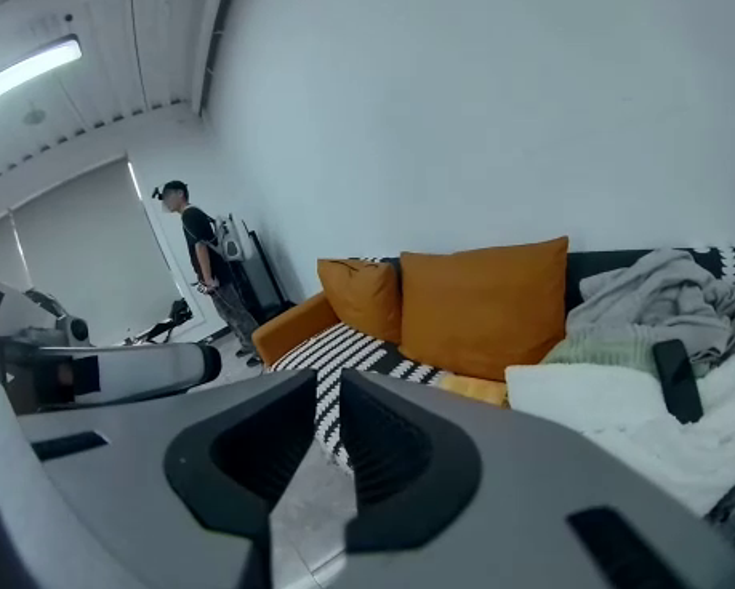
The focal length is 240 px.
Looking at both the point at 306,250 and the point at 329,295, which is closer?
the point at 329,295

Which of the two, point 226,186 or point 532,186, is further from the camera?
point 226,186

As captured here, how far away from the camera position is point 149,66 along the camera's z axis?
0.99 metres

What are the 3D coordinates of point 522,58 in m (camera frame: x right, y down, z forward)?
(0.398, -0.533, 0.371)

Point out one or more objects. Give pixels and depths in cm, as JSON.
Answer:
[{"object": "book", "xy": [468, 389], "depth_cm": 63.9}]

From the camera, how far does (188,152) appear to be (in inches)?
74.42

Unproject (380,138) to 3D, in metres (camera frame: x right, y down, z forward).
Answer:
(0.061, -0.574, 0.790)

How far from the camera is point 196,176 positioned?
2.00 m

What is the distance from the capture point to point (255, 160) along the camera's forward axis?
1584 millimetres

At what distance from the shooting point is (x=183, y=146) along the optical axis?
184.2 centimetres

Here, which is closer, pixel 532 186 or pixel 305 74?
pixel 532 186

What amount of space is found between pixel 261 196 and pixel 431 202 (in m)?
1.57

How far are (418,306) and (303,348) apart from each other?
0.64m

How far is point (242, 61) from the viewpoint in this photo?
40.75 inches

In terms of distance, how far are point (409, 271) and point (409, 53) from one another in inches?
28.11

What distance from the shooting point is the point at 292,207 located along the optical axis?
152.5 centimetres

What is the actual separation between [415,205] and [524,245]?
16.25 inches

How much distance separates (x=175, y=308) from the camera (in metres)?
2.21
